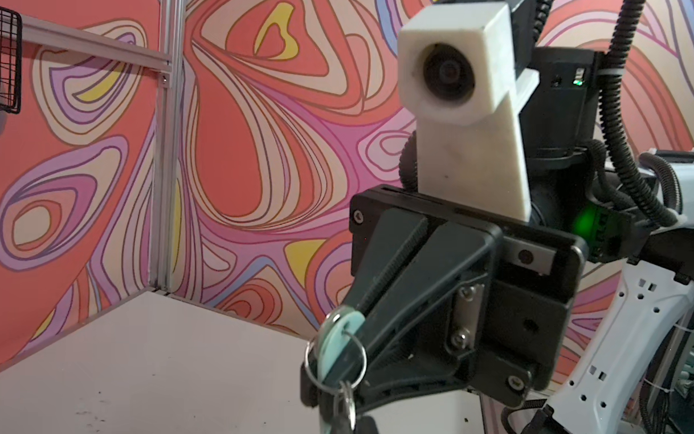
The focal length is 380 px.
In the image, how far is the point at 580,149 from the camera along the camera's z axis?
223 mm

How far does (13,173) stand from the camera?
565 millimetres

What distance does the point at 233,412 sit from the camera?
0.557 metres

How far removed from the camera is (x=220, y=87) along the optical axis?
2.569 ft

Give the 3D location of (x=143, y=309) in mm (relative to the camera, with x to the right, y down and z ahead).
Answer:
(-403, 172, 762)

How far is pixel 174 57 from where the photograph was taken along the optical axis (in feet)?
2.565

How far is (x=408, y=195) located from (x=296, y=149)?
1.996ft

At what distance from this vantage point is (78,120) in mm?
645

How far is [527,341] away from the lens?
0.153m

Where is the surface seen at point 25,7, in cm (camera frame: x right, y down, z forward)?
(-44.6, -27.2, 54.1)

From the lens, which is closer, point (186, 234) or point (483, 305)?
point (483, 305)

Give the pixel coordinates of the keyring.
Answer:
(342, 343)

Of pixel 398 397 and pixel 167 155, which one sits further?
pixel 167 155

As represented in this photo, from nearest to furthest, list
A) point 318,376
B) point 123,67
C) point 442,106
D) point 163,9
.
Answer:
point 318,376
point 442,106
point 123,67
point 163,9

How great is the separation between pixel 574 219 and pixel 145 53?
2.495 ft

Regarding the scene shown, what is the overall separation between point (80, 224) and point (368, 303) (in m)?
0.735

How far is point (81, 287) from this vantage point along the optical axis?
0.710 metres

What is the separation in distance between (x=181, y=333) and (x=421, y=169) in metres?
0.670
